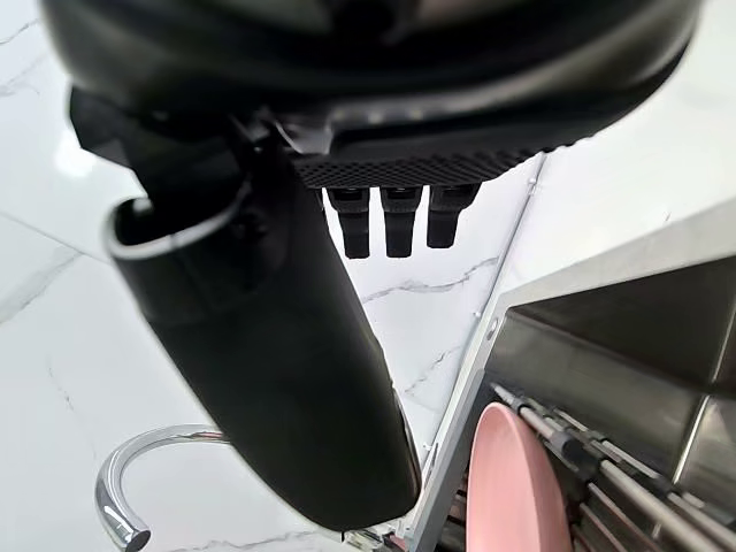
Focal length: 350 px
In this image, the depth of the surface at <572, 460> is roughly 198 mm.
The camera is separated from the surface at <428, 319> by 542 mm.
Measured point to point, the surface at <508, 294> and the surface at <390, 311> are 206 mm apart.
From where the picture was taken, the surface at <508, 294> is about 393 mm away.
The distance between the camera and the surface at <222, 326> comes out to 56 mm.
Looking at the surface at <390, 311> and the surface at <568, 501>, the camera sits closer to the surface at <568, 501>.
